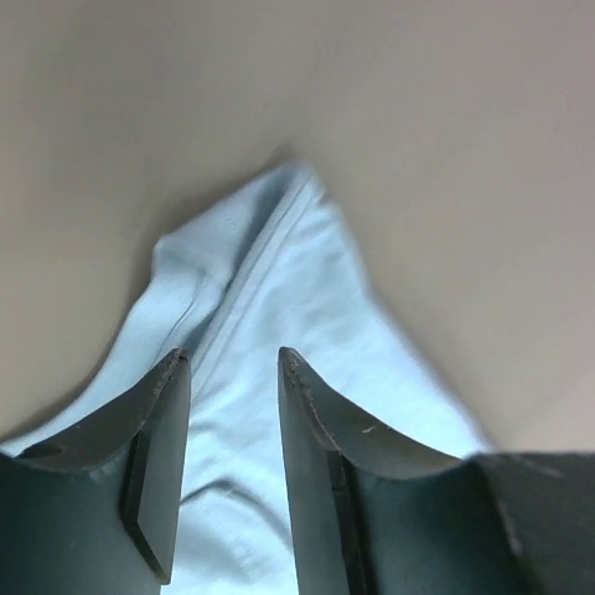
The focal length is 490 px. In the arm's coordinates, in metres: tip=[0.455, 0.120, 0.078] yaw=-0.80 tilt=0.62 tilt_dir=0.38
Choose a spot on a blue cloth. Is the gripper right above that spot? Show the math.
Blue cloth: pixel (260, 275)
Going straight down, the gripper lands at: (204, 312)
Error right in the picture ≈ 0.024 m
Error up in the picture ≈ 0.013 m
Picture right, in the arm's axes = (cos(yaw), sin(yaw)) = (cos(-0.80), sin(-0.80)) = (0.697, -0.717)
Picture up, in the arm's axes = (-sin(yaw), cos(yaw)) = (0.717, 0.697)
Move = error right × picture right + error up × picture up = 0.024 × (0.697, -0.717) + 0.013 × (0.717, 0.697) = (0.026, -0.008) m
Goal = tip + move = (0.455, 0.120) + (0.026, -0.008) = (0.481, 0.112) m
Length of the move = √(0.026² + (-0.008)²) = 0.027 m
Lined up (within 0.02 m)? 0.027 ≥ 0.02, so no
